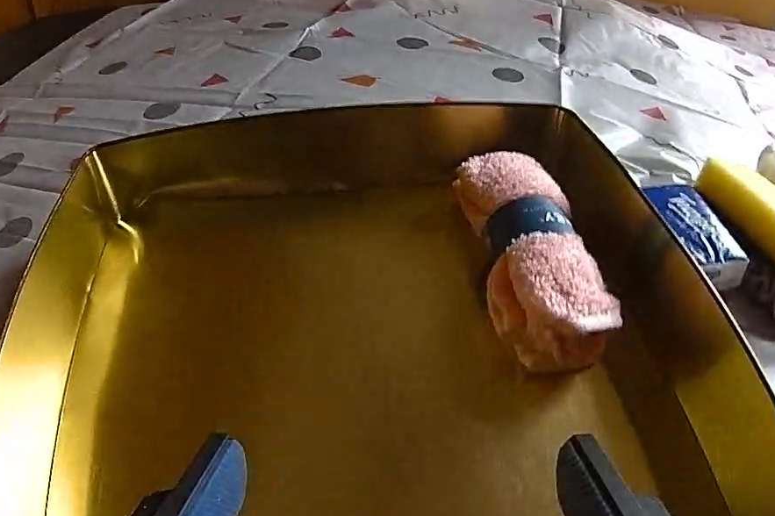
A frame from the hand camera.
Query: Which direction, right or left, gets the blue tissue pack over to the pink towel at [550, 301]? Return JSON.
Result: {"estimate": "left"}
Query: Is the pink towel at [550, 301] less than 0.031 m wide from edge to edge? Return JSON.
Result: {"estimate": false}
